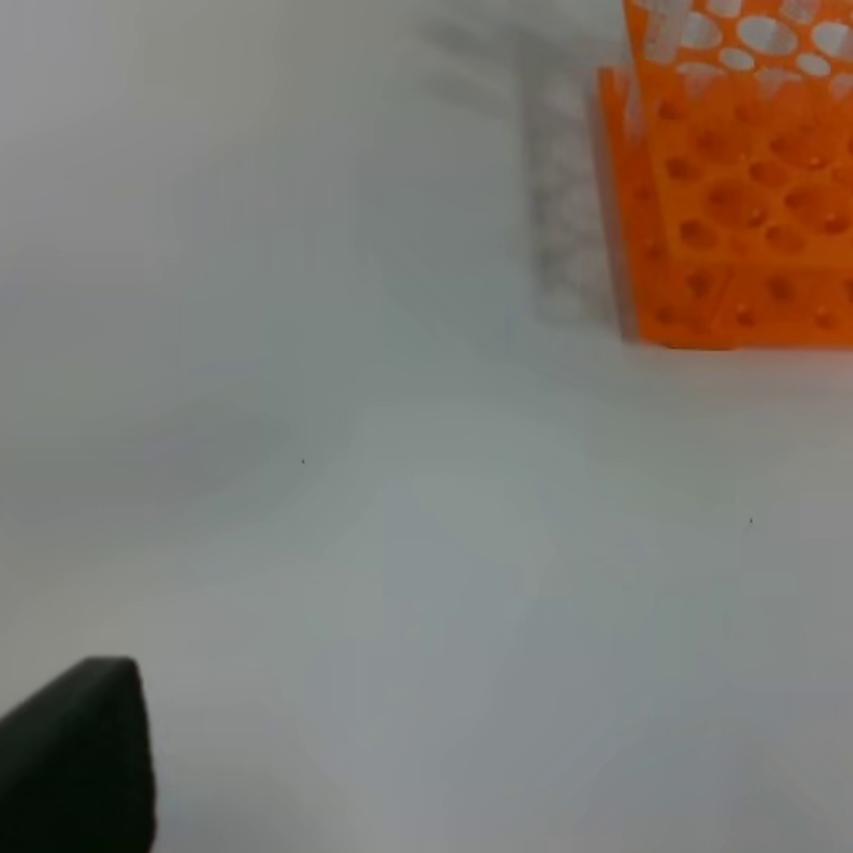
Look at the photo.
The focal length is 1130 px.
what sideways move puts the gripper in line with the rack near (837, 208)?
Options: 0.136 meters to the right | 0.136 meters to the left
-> 0.136 meters to the right
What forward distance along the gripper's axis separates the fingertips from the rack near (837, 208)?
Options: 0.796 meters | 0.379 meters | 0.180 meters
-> 0.379 meters
